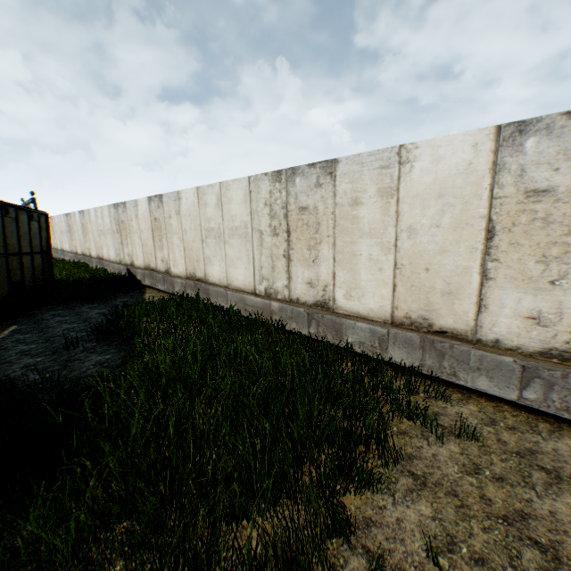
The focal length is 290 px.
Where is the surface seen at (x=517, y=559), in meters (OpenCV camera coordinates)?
(1.85, 2.18, 2.27)

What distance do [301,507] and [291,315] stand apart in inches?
165

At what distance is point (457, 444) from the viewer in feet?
11.3

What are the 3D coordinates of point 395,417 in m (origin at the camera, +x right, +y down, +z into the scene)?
(1.52, 1.83, 3.94)

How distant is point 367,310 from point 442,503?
3053 mm

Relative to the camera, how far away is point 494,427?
146 inches

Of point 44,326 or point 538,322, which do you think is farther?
point 44,326

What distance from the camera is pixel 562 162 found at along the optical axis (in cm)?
327

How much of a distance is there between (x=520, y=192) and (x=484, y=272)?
1.08 meters

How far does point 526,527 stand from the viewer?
2508 millimetres

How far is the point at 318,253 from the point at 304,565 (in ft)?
15.3

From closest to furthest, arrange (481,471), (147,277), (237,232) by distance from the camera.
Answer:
(481,471)
(237,232)
(147,277)

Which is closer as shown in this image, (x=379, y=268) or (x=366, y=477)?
(x=366, y=477)

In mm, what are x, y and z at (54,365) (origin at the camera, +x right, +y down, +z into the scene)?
(-4632, 1604, 5734)

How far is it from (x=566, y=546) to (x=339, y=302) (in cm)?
402

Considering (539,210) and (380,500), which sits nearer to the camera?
(380,500)

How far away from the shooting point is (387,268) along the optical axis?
4.91 m

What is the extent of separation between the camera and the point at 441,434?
3627 mm

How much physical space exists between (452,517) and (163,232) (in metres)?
10.8

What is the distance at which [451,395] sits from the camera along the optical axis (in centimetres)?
441

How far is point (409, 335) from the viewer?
15.8ft

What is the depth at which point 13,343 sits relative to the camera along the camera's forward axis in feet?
22.7

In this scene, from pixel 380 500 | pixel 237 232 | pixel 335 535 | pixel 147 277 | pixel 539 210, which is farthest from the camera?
pixel 147 277
